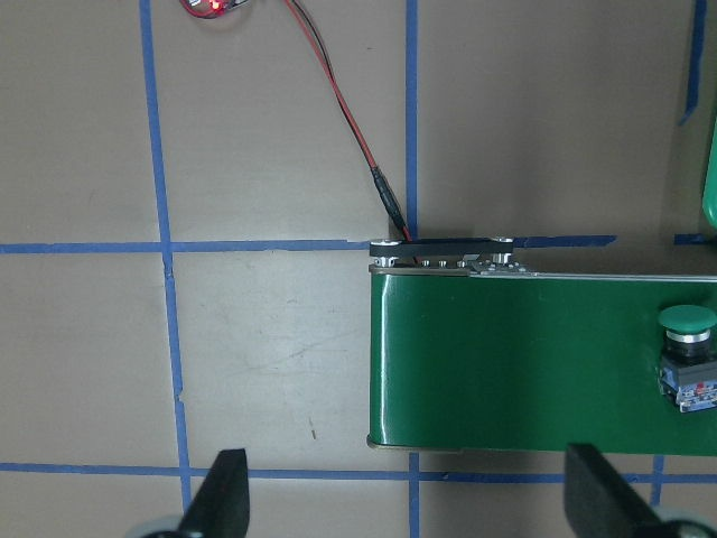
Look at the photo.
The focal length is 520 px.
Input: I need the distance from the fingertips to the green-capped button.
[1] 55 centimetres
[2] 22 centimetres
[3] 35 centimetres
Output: 3
